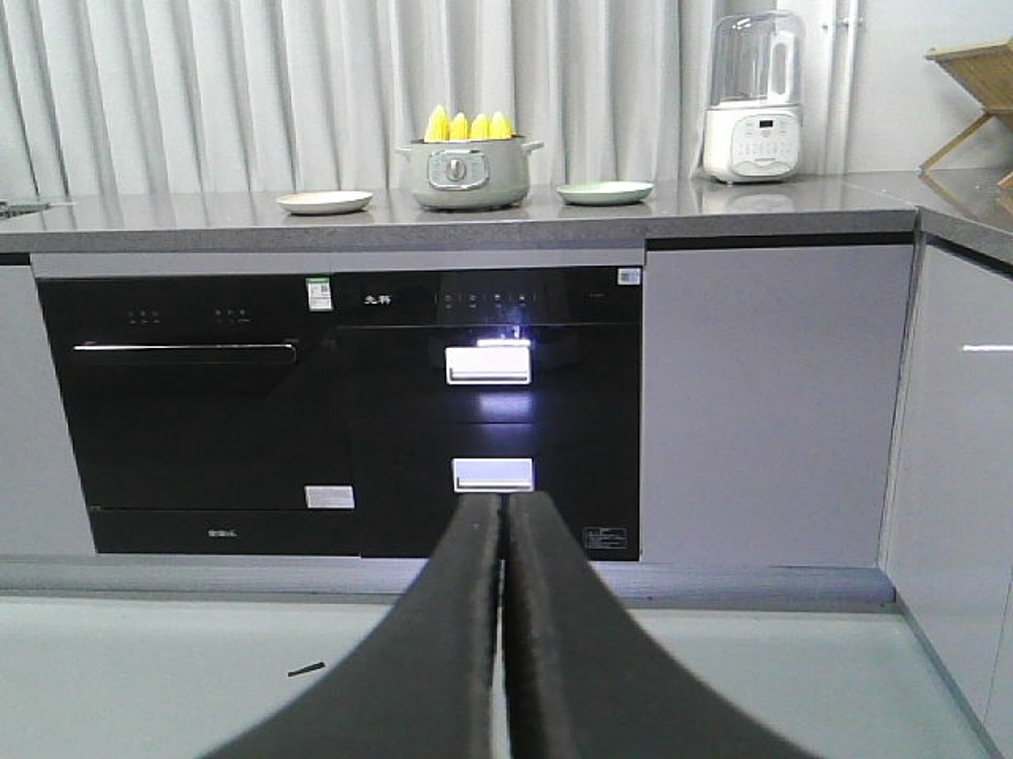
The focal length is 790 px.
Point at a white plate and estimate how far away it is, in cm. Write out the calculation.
Position in the image: (342, 201)
Edges: (279, 203), (368, 203)
Size in pixels = 368 - 279 = 89 px
Physical size: about 17.8 cm
Depth = focal length * physical size / size in pixels = 790 * 17.8 / 89 = 158.0 cm
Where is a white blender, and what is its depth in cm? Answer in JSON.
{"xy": [754, 114], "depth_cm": 170.7}
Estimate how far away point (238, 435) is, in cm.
160.7
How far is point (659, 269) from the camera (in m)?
1.42
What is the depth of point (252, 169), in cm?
208.8
